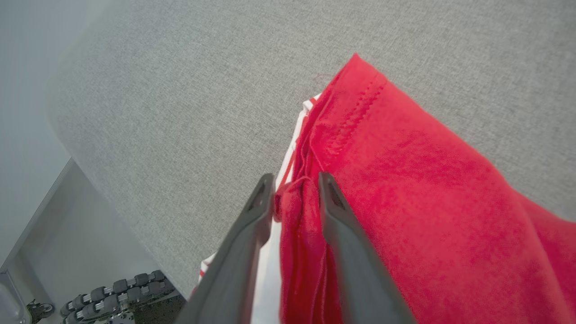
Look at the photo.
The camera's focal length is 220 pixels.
1. Order point (x=191, y=86) and point (x=329, y=64) by distance to the camera: which is closest?
point (x=329, y=64)
2. So is point (x=182, y=158) further from the camera than 300 millimeters, would you say? True or false?
false
3. Depth to point (x=436, y=107), please. (in mm) A rough figure will do.
~140 millimeters
4. For this image, determine the depth of point (x=71, y=87). (in mm) A rough figure will do.
~268 millimeters
5. In the actual world, point (x=71, y=87) is how far from point (x=159, y=197) (mm)? A rough figure will do.
~218 millimeters
